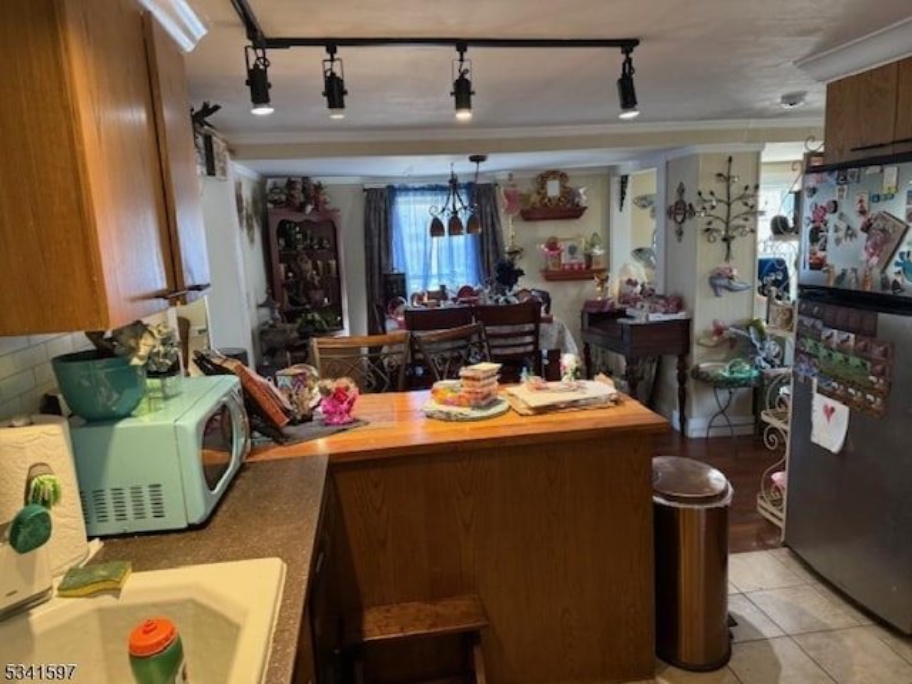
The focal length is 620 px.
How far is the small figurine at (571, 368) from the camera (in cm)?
232.3
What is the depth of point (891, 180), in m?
2.105
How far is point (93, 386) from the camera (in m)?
1.292
